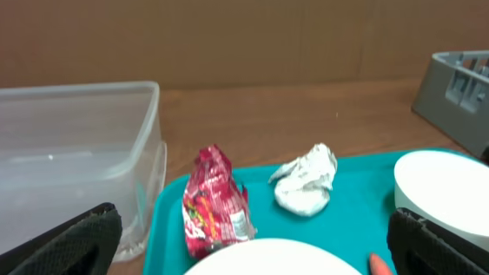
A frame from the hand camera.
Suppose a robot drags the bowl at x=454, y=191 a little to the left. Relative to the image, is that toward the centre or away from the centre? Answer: toward the centre
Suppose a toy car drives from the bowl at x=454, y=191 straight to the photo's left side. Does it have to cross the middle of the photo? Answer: yes
